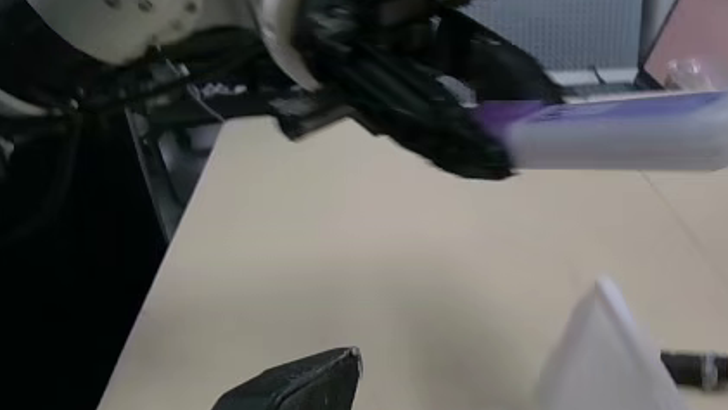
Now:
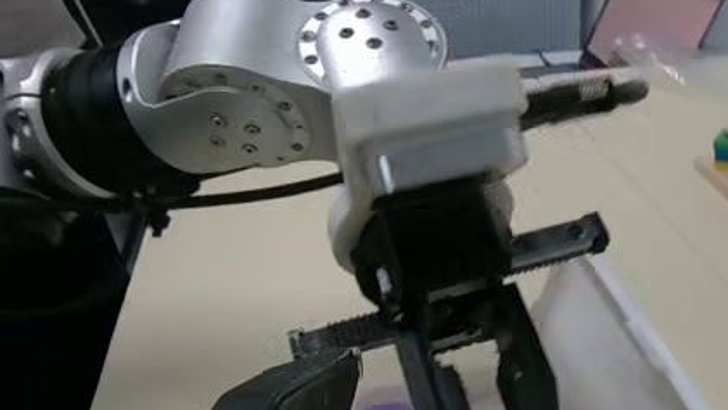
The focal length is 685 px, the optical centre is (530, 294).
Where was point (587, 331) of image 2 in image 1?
[607, 392]
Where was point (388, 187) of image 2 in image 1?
moved
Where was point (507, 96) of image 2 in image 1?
moved
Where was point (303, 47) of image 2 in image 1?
moved
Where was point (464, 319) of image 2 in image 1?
moved
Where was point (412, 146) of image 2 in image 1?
moved
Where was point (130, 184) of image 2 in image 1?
moved
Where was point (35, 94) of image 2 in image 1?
moved
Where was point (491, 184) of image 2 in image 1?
moved
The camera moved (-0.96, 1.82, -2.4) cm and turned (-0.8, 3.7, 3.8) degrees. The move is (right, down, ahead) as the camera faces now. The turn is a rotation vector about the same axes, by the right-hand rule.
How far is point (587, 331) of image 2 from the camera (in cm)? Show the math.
Match in image 1: (607, 392)
Lens distortion: small
Corrected for the turn = (607, 392) rotated by (0.8, -3.7, -3.8) degrees = (568, 378)
Parallax in y = 378 - 331 = 47 px
Pixels from centre = 378 - 294 = 84 px
Depth = (focal length × move down - pixels from centre × move ahead) / parallax = (685 × 1.82 - 84 × (-2.4)) / 47 = (1246.7 - (-201.6)) / 47 = 1448.3 / 47 = 30.8 cm
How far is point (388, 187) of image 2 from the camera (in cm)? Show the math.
Match in image 1: it moved, so can't triangulate
Depth ≈ 17.6 cm
